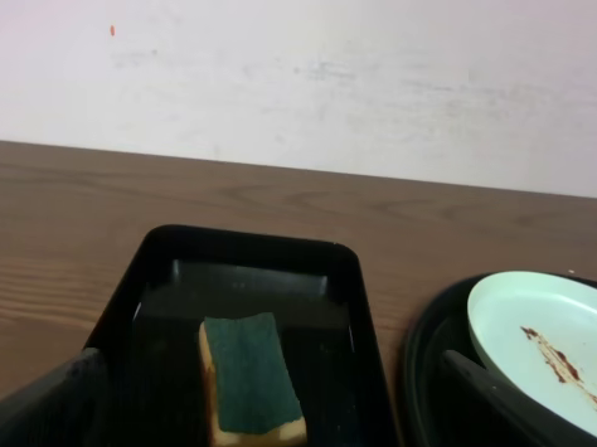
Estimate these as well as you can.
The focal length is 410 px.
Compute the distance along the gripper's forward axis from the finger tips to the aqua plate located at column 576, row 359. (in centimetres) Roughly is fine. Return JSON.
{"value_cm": 18}
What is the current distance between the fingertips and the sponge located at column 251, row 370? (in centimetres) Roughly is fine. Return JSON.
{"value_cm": 17}
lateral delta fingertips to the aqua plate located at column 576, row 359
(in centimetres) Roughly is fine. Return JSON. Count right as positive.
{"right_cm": 25}
